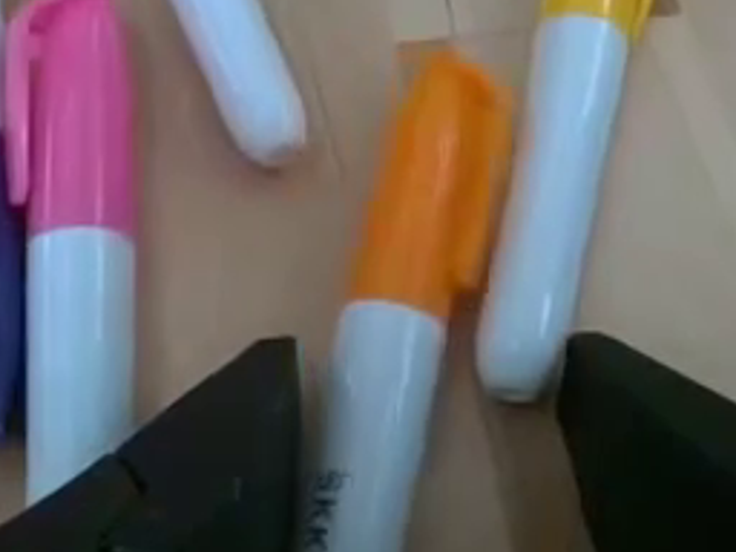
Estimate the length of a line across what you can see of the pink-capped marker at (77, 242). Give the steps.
Real size ≈ 1.1 cm
Opposite edges: (28, 245), (134, 240)
Size in the image = √((134 − 28)² + (245 − 240)²) = 106 px
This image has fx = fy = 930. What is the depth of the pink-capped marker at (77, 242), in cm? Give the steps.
Depth = focal length × real size ÷ size in the image = 930 × 1.1 ÷ 106 = 9.7 cm
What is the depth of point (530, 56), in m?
0.114
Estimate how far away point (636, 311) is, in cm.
10.0
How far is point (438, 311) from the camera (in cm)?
9.3
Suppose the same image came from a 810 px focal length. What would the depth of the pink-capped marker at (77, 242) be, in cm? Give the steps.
Depth = focal length × real size ÷ size in the image = 810 × 1.1 ÷ 106 = 8.4 cm
